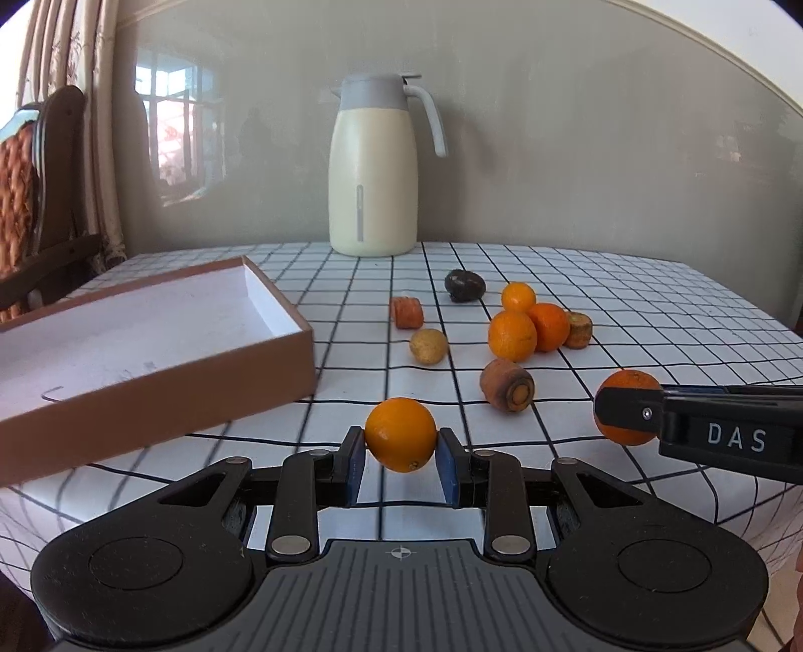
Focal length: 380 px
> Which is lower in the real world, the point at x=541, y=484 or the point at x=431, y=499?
the point at x=431, y=499
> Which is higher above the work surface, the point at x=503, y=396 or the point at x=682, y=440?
the point at x=682, y=440
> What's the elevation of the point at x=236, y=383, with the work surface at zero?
1.0 inches
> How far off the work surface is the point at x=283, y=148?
6.7 inches
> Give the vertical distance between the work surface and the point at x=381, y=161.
5.4 inches
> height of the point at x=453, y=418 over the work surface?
0.0 inches
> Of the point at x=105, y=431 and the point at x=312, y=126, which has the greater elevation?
the point at x=312, y=126
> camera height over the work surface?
5.6 inches
